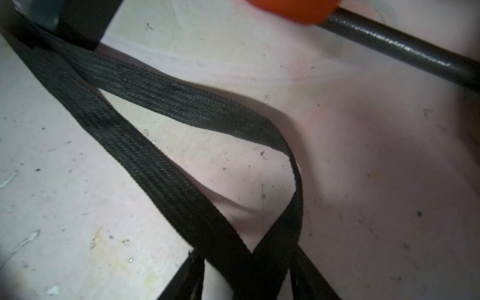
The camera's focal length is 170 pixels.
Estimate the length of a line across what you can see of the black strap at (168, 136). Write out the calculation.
Actual size ≈ 7.6 cm
Edges: (129, 173), (214, 95)
Size in pixels = √((214 - 129)² + (173 - 95)²) = 115 px
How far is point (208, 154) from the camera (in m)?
0.118
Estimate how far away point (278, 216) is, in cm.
10.9
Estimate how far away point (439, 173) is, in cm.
10.8
